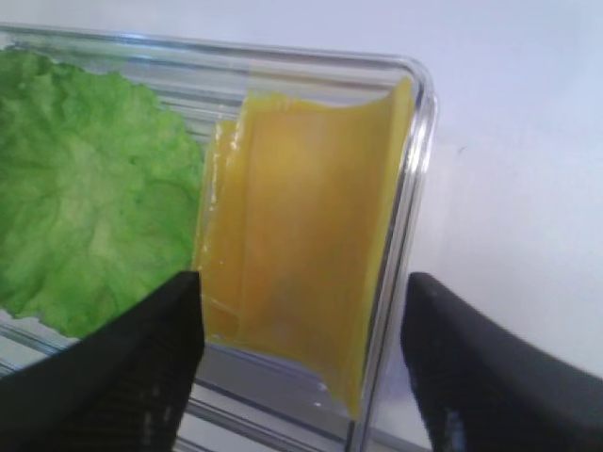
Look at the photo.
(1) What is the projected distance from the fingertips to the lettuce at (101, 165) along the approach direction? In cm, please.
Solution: 9.7
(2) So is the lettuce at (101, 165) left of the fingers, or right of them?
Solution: left
